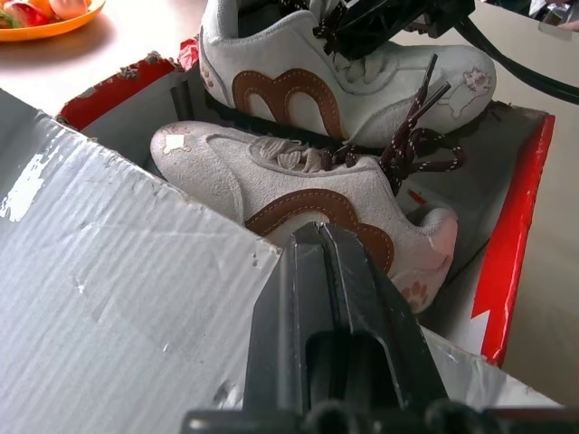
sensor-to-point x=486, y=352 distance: 0.095 metres
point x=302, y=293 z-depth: 0.066 metres
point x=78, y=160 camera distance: 0.110 metres
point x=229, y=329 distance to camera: 0.092 metres
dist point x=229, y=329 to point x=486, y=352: 0.069 metres
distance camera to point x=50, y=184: 0.110 metres
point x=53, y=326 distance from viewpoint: 0.099 metres
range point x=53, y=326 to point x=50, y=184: 0.043 metres
